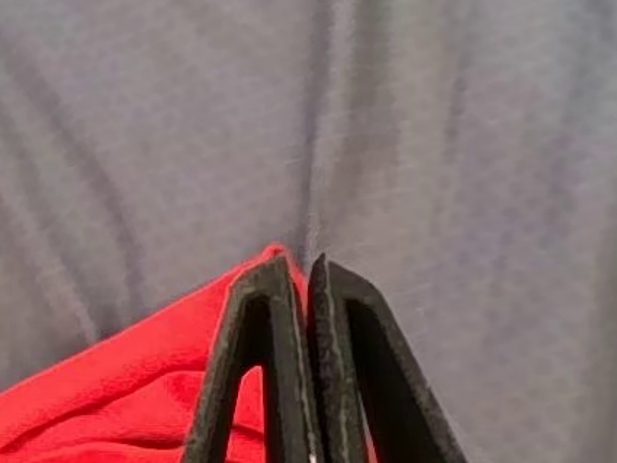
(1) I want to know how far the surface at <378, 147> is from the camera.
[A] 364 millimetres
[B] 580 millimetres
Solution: [A] 364 millimetres
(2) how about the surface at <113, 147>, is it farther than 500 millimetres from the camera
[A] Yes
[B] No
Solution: [B] No
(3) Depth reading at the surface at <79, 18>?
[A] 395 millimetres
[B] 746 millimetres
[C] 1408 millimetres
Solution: [A] 395 millimetres
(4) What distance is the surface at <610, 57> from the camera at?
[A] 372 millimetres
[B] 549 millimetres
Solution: [A] 372 millimetres
